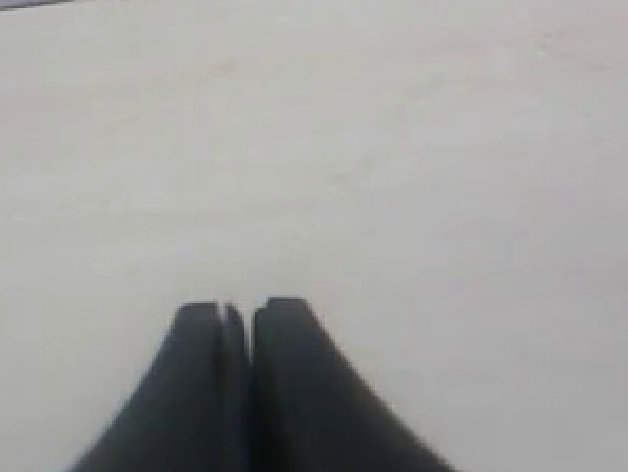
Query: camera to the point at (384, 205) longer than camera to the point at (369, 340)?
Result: yes
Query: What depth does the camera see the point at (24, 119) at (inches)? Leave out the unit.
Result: 21.4
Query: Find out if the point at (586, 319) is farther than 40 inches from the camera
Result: no
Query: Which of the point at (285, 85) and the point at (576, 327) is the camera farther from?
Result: point at (285, 85)
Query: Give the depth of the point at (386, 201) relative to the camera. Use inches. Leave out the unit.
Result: 18.3
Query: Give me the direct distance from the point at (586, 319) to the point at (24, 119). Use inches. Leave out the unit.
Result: 12.1
